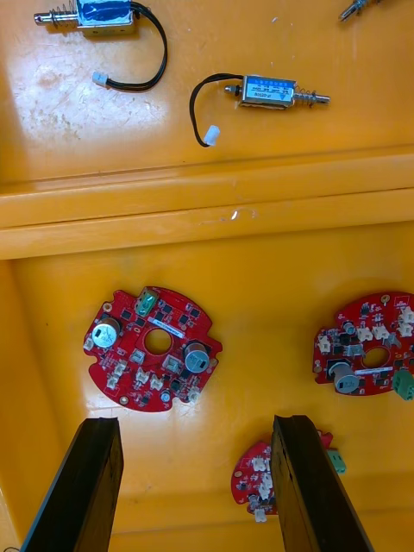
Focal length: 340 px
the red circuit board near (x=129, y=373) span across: 9 cm.
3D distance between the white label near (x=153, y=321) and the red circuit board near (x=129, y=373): 4 cm.
